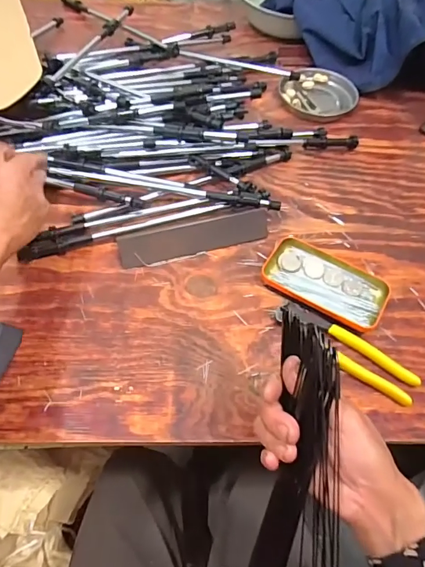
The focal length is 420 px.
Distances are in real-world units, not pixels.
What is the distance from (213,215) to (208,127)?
0.129 meters

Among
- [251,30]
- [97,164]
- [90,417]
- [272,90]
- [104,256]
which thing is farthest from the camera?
[251,30]

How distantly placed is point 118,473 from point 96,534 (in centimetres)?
8.5

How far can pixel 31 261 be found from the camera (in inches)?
20.45

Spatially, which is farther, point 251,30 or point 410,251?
point 251,30

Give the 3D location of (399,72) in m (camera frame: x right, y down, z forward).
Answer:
(0.324, -0.366, 0.730)

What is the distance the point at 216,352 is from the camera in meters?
0.466

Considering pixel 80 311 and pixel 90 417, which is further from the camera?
pixel 80 311

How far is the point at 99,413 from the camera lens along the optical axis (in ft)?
1.392

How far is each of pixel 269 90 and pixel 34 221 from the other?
0.515 m

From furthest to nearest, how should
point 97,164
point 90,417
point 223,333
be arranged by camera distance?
point 97,164
point 223,333
point 90,417

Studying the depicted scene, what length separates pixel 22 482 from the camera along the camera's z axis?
1.945 feet

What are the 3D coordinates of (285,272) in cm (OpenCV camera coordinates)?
(9.2, -1.3, 52.6)

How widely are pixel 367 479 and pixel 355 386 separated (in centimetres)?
15.8

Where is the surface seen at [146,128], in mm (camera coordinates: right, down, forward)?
(-98, -229, 622)

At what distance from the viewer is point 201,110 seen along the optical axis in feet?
2.053

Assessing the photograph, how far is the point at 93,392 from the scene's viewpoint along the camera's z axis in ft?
1.425

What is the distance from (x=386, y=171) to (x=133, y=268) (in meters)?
0.426

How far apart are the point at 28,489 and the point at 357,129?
753mm

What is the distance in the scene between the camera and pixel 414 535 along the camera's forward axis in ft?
0.978

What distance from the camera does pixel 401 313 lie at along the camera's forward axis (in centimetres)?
51.1

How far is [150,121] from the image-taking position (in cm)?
62.4

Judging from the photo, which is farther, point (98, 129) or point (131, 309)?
point (98, 129)
